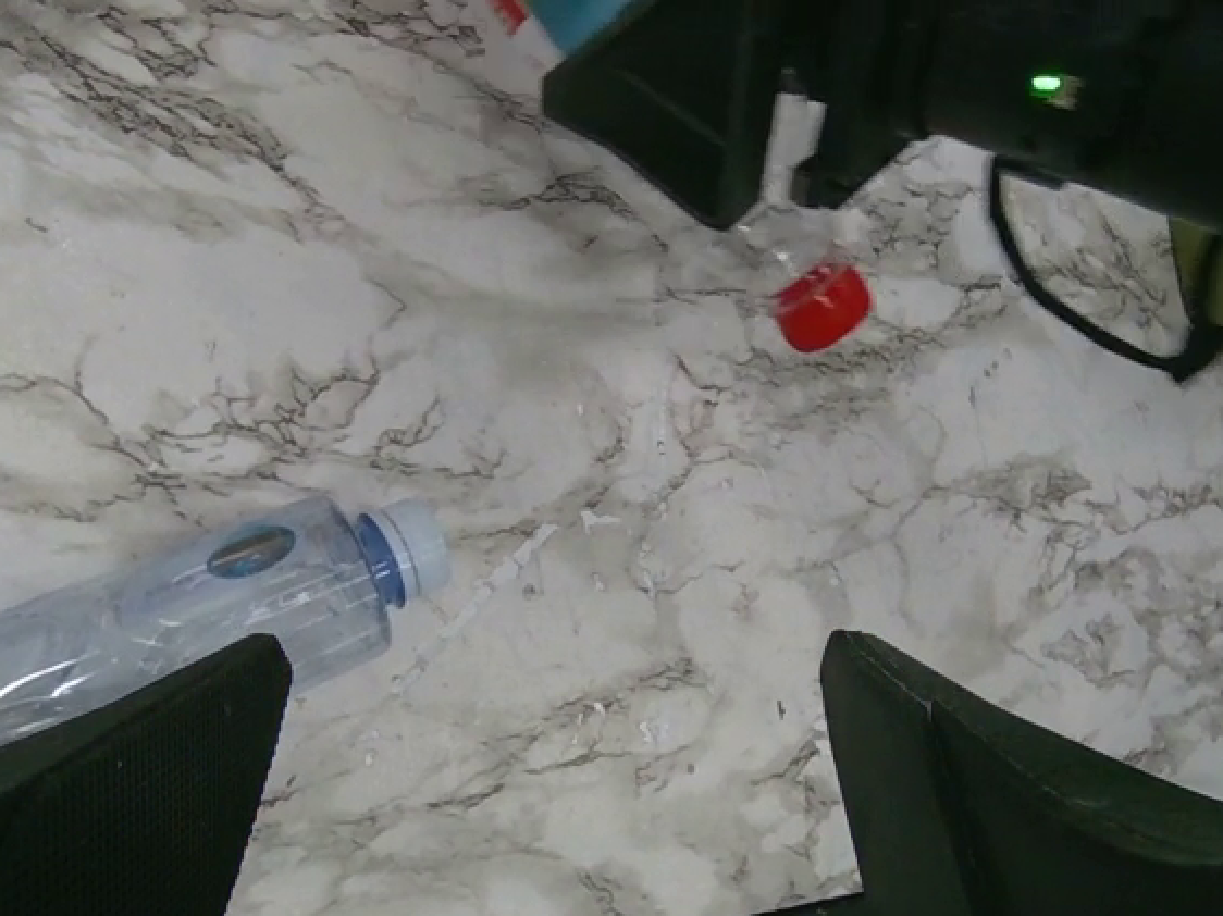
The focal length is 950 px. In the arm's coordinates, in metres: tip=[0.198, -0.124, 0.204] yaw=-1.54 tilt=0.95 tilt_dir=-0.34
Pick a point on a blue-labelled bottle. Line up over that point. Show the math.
Blue-labelled bottle: pixel (299, 577)
Where the gripper would land: (315, 584)
Error right in the image ~ -0.003 m
Error up in the image ~ 0.002 m
Image right, in the arm's axes = (cos(yaw), sin(yaw)) = (cos(-1.54), sin(-1.54)) = (0.031, -1.000)
Image up, in the arm's axes = (-sin(yaw), cos(yaw)) = (1.000, 0.031)
Move = error right * image right + error up * image up = -0.003 * (0.031, -1.000) + 0.002 * (1.000, 0.031) = (0.002, 0.003) m
Goal = tip + move = (0.198, -0.124) + (0.002, 0.003) = (0.200, -0.121) m
Length of the move = sqrt(0.002**2 + 0.003**2) = 0.004 m
Lined up before the move (within 0.02 m)? 0.004 < 0.02, so yes
